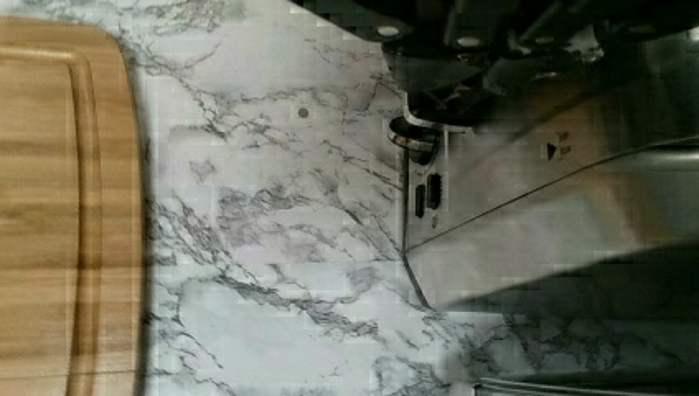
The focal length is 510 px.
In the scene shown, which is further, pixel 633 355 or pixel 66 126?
pixel 633 355

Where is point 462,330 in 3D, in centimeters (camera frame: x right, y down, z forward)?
(5.7, 7.5, 27.6)

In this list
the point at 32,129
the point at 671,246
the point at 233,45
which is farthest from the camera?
the point at 233,45

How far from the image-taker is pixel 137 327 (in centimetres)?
22.0

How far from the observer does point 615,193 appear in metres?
0.135

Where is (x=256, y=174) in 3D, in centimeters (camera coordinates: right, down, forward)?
(-5.4, -1.0, 27.1)

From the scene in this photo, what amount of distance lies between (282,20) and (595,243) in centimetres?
22.5

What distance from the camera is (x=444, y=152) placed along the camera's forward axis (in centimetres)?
22.1

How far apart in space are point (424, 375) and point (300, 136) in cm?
14.4

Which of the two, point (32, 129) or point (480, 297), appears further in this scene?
point (32, 129)

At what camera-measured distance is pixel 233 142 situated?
0.273 metres

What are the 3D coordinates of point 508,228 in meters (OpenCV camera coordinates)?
(0.051, 0.012, 0.171)

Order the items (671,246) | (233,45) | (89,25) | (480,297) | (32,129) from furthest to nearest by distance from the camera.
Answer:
(233,45) → (89,25) → (32,129) → (480,297) → (671,246)

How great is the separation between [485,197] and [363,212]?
107mm

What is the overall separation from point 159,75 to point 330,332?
16.3cm

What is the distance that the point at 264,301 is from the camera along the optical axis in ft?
0.833

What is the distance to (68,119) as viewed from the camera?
9.30 inches

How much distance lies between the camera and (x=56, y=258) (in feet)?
0.717

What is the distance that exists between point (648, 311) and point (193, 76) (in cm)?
30.0

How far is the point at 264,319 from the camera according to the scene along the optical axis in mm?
251

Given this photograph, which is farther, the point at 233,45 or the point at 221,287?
the point at 233,45

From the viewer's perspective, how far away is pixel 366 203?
282 mm

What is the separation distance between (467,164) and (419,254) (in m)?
0.056
